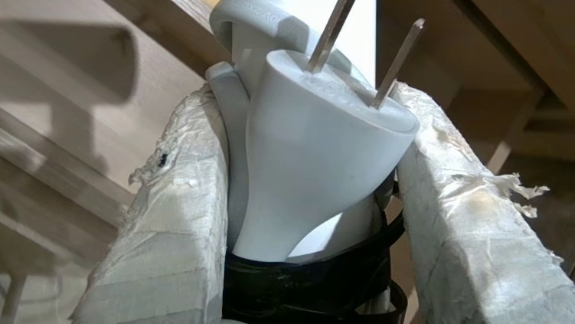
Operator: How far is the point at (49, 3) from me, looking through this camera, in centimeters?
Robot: 46.4 centimeters
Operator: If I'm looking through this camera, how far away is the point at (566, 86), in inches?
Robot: 19.7 inches
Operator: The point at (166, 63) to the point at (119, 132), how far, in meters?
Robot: 0.089 meters
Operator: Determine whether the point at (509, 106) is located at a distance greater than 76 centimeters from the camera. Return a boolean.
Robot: false
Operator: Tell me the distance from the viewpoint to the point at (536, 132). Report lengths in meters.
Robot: 0.614 meters
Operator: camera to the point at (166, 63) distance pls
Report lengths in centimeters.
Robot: 52.0 centimeters
